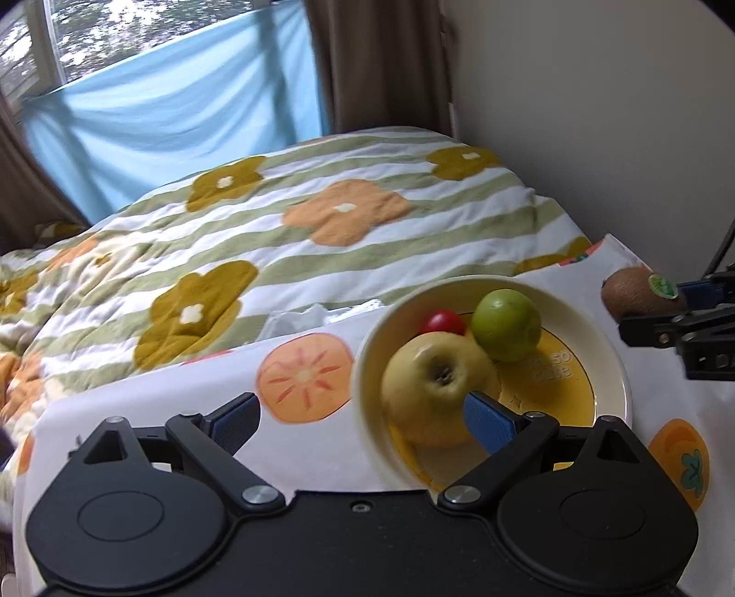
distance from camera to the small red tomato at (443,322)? Its depth is about 25.2 cm.
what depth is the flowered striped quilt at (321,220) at That's 73.6 cm.
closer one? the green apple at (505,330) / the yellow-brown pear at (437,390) The yellow-brown pear, by the look of it.
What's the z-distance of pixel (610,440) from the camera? Maybe 7.9 cm.
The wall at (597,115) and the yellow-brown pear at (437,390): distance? Best guess: 86.3 cm.
